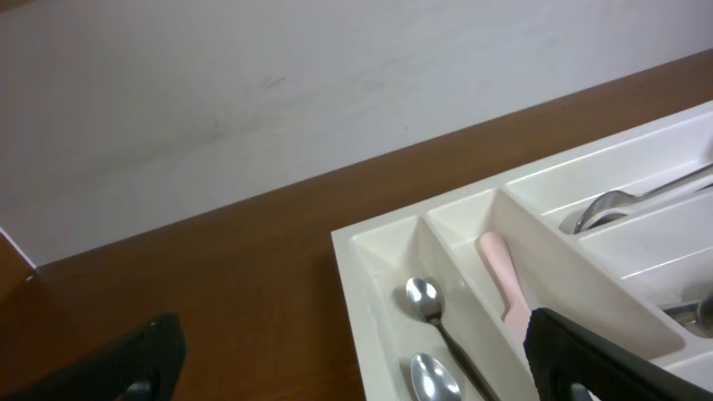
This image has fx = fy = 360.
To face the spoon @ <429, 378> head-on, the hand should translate 4.8cm to the right and 13.8cm down.
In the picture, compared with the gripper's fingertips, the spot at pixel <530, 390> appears lower.
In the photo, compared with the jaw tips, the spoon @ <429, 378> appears lower.
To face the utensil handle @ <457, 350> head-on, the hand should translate 7.6cm to the right and 14.9cm down.
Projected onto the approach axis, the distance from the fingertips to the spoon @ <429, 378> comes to 9.2cm.
